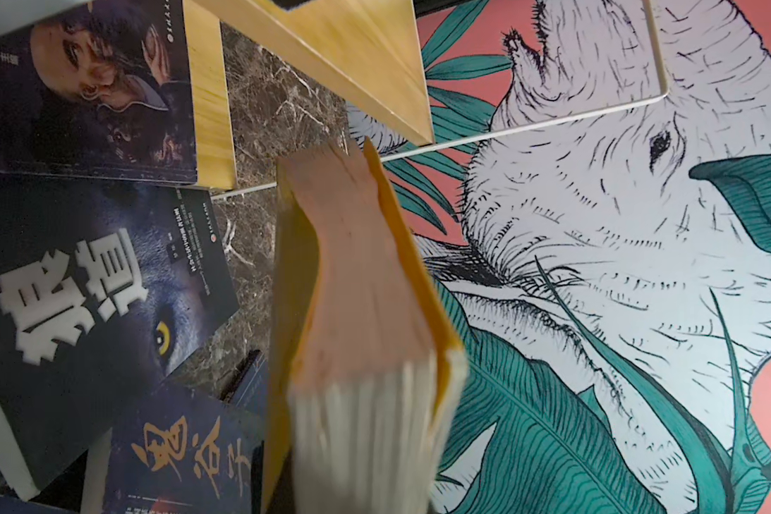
When packing items in order from the camera's right side to its left side, would the gripper be packed after the dark-covered book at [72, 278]?

No.

If the robot kept only the right half of the image, would the dark-covered book still be visible?

No.

